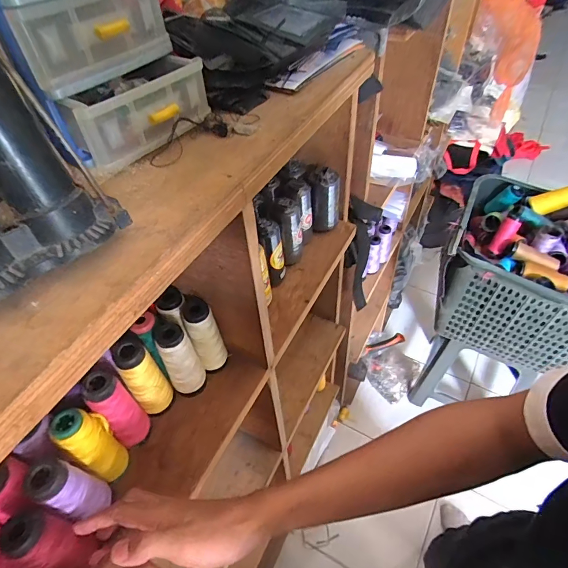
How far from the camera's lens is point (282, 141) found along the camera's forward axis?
35.3 cm

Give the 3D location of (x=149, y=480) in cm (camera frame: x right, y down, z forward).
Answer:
(-15.2, 22.2, 43.3)

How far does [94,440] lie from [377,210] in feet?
2.091

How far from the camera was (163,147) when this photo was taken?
33.7cm

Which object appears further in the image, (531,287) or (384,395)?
(384,395)

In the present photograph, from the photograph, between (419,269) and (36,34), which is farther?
(419,269)

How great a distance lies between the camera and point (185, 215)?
282mm

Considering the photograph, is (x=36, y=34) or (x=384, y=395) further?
(x=384, y=395)

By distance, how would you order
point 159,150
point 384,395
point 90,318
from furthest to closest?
point 384,395
point 159,150
point 90,318

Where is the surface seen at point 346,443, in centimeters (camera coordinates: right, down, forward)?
(23.9, 61.6, 148.0)

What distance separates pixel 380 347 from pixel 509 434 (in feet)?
3.914

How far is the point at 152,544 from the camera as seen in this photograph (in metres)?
0.295

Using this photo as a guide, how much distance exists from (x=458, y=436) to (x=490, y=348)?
823mm

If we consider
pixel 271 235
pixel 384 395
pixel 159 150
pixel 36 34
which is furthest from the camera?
pixel 384 395

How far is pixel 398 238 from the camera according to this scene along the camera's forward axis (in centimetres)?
119.3

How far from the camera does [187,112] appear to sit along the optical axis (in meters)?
0.350

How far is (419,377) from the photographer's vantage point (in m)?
1.511

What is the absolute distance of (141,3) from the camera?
31.3 cm

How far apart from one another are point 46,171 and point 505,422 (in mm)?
409

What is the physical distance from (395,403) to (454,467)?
3.998ft

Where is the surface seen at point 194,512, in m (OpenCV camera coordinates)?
(-0.076, 0.194, 0.326)

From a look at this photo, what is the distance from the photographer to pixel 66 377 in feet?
0.690

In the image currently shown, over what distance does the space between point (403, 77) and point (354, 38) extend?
1.554 feet
